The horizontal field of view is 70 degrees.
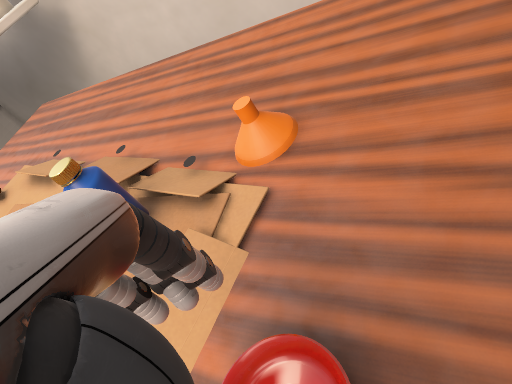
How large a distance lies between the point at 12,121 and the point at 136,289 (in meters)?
3.102

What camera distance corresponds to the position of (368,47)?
1.751ft

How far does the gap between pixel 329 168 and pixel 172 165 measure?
286 millimetres

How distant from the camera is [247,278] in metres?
0.381

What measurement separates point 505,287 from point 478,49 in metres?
0.291

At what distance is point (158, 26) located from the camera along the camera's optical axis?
64.56 inches

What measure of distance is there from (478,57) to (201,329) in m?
0.421

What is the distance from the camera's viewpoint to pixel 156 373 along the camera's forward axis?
0.323 ft

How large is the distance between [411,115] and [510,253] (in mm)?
189

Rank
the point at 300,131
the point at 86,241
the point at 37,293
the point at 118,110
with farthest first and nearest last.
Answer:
the point at 118,110 > the point at 300,131 > the point at 86,241 > the point at 37,293

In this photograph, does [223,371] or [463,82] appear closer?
[223,371]

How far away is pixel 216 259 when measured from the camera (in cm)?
40.3

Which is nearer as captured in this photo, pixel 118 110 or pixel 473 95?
pixel 473 95

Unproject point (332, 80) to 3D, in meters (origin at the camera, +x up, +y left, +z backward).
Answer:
(0.160, -0.110, -0.527)

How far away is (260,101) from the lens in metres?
0.590

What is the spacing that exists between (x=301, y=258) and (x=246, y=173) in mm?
167

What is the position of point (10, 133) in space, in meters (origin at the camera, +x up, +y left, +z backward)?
(0.435, 1.827, -2.738)

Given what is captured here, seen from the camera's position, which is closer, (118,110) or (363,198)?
(363,198)

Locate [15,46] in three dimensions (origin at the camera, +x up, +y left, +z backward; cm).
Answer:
(82.3, 136.1, -208.2)

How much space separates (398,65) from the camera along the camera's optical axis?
47.4cm

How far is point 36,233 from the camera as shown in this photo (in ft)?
0.338

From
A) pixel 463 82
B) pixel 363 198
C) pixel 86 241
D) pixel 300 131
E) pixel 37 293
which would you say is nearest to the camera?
pixel 37 293

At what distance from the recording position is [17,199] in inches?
31.86
